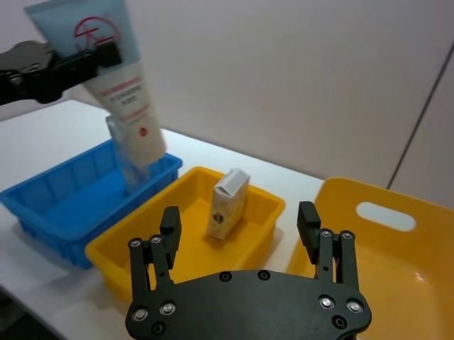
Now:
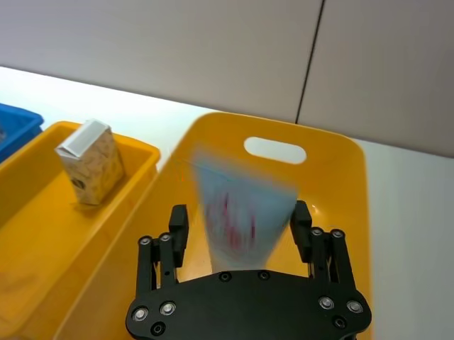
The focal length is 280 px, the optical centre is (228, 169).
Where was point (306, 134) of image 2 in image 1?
[419, 205]
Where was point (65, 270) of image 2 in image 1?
hidden
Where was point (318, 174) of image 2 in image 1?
[424, 244]
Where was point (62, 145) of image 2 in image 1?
[220, 185]
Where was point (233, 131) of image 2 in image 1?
[350, 195]
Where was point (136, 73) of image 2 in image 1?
[245, 137]
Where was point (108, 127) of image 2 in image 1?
[248, 177]
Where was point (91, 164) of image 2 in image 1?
[234, 204]
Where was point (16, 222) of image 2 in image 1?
hidden
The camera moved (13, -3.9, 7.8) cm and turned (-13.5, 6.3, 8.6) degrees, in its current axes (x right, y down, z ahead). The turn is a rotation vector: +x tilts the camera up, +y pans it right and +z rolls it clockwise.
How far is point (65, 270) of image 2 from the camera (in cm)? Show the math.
Match in image 1: hidden, so can't triangulate
Estimated depth ≈ 25.9 cm
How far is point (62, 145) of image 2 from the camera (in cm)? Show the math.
Match in image 1: (220, 185)
Lens distortion: small
With the camera's turn undone = (220, 185) rotated by (13.5, -6.3, -8.6) degrees = (186, 122)
Disparity in x = 186 − 62 = 124 px
Pixels from centre = 186 − 228 = -42 px
Depth = (focal length × move right − pixels from centre × move ahead) ÷ disparity = (280 × 13 − (-42) × 7.8) ÷ 124 = (3640 − (-327.6)) ÷ 124 = 3967.6 ÷ 124 = 32.0 cm
